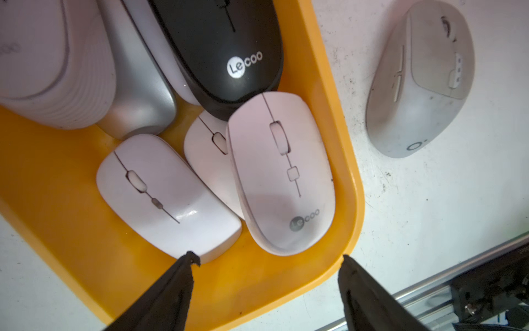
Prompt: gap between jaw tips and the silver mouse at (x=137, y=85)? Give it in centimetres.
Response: 12.1 centimetres

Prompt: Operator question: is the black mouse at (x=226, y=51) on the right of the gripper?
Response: Nope

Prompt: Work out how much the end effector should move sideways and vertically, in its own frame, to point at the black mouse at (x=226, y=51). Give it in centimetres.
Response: 1.9 centimetres left and 9.2 centimetres up

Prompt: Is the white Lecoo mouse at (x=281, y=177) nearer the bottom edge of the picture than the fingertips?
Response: Nope

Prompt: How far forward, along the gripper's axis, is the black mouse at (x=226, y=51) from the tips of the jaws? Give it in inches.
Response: 1.6 inches

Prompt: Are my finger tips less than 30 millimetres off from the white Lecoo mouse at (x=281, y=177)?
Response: Nope

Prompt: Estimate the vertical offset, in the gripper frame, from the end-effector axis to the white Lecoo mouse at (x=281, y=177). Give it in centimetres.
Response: 3.6 centimetres up

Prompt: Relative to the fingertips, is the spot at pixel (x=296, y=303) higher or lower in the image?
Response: Lower

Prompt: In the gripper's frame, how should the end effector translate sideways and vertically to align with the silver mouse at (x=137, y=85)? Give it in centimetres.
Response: 7.6 centimetres left and 7.7 centimetres up

